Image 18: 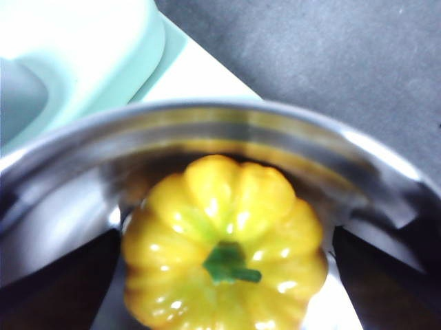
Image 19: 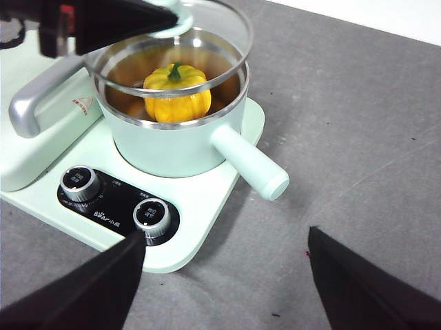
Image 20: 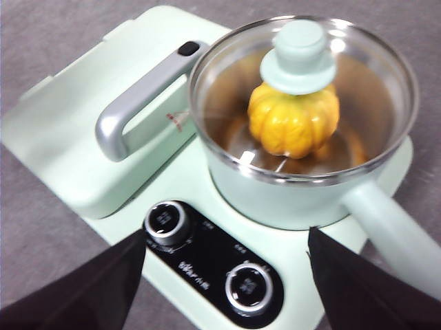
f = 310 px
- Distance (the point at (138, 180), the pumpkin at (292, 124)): 0.146m
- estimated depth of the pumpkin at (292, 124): 0.259m
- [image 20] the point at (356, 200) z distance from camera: 0.204m
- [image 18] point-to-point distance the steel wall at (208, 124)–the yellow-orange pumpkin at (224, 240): 0.041m
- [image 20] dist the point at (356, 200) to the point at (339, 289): 0.123m
